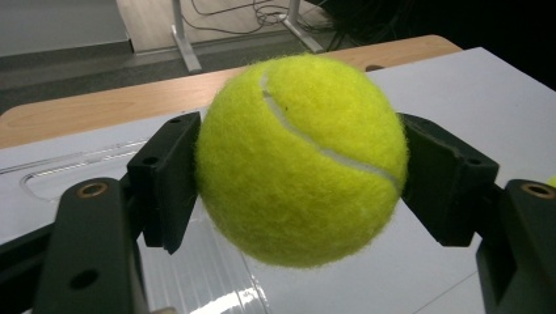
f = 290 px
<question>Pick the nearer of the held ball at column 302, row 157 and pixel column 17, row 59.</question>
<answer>held ball at column 302, row 157</answer>
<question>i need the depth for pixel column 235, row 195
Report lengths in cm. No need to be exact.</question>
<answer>8</answer>
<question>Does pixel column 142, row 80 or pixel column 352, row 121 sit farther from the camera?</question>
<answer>pixel column 142, row 80</answer>
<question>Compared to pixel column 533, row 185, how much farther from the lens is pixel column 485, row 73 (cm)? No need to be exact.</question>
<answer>44</answer>
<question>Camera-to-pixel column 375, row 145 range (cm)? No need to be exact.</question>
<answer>8</answer>
